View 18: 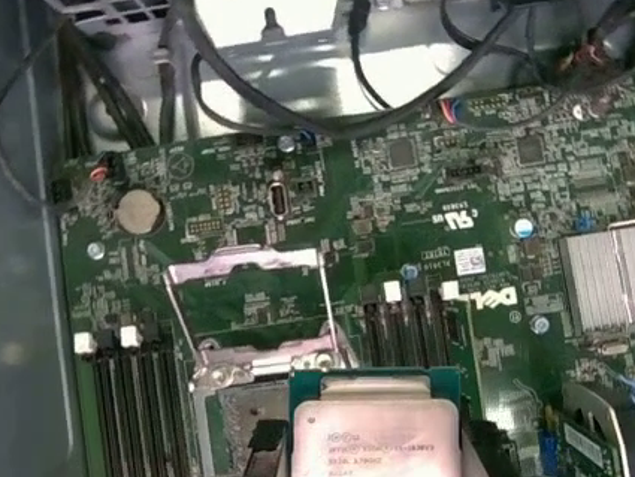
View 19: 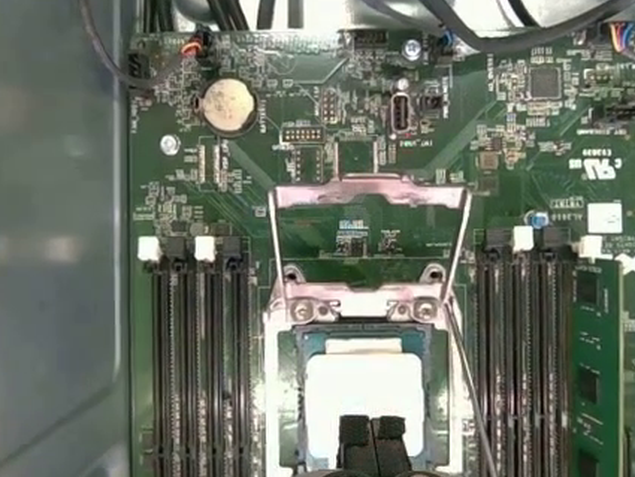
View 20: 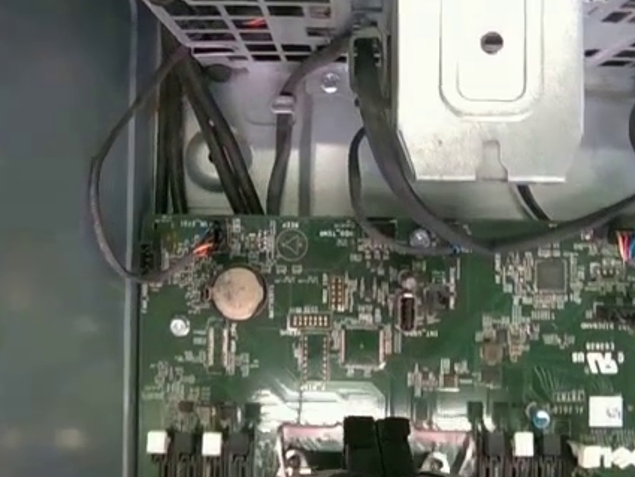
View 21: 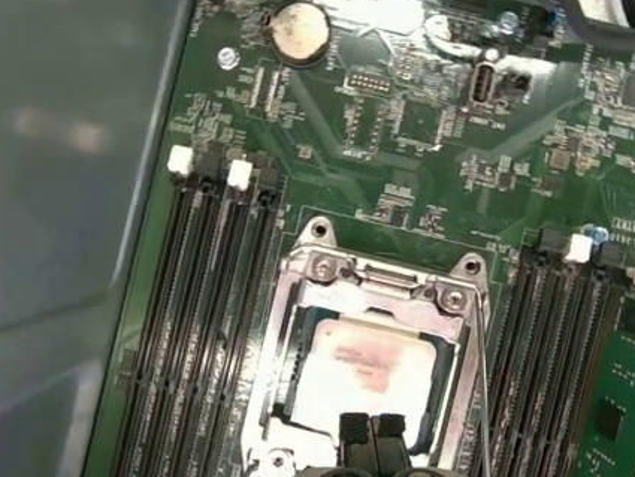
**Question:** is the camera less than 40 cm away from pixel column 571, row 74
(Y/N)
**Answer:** Y

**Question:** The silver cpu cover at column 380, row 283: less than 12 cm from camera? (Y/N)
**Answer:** N

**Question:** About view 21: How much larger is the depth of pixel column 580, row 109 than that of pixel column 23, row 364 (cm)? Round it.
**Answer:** Close to 4 cm.

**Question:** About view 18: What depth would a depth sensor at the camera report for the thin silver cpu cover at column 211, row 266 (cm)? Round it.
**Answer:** Approximately 27 cm.

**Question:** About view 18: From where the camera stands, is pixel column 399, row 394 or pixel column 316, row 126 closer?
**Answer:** Pixel column 399, row 394 is the nearer one.

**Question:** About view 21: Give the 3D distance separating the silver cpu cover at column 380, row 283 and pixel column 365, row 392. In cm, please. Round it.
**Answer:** They're about 4 cm apart.

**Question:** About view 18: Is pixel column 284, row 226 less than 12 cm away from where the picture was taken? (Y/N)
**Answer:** N

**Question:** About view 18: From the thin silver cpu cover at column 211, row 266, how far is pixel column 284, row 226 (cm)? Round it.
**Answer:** 4 cm or so.

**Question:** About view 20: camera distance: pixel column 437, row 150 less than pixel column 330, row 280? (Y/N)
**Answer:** Y

